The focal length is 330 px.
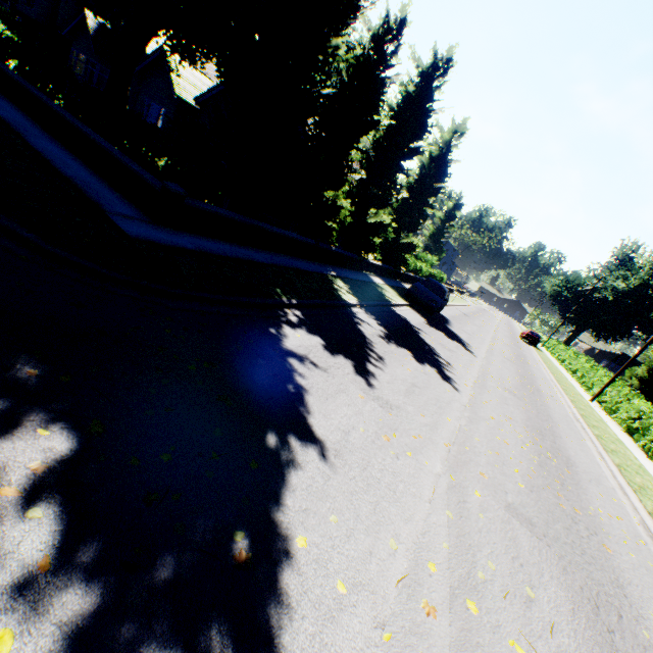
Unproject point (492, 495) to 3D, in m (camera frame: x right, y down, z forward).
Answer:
(2.51, 2.56, 4.95)

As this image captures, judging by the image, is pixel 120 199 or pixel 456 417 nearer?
pixel 456 417

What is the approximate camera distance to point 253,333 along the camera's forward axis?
217 inches

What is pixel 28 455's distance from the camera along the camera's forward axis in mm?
2236

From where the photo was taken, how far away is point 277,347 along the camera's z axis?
5.53 meters

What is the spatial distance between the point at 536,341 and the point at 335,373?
41616mm

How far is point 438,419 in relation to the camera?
634cm

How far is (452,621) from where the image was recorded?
2.79m

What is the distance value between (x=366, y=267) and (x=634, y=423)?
1604 cm

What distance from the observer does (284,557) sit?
2.53 metres

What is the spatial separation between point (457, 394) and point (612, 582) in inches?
168

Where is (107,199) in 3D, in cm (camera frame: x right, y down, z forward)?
(-488, -283, 728)

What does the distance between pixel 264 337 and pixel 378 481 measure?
2926 mm

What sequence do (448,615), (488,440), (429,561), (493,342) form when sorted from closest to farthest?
(448,615) → (429,561) → (488,440) → (493,342)

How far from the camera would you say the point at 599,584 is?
14.4 ft

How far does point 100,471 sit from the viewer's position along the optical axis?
2383 mm

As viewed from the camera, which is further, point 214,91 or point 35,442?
point 214,91

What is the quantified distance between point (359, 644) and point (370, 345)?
627cm

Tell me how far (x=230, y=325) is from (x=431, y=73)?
16280 millimetres

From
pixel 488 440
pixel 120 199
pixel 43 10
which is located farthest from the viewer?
pixel 43 10

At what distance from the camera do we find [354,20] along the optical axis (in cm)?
911

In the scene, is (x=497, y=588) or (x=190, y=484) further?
(x=497, y=588)

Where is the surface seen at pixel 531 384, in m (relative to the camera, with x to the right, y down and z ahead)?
(9.79, 2.76, 15.62)
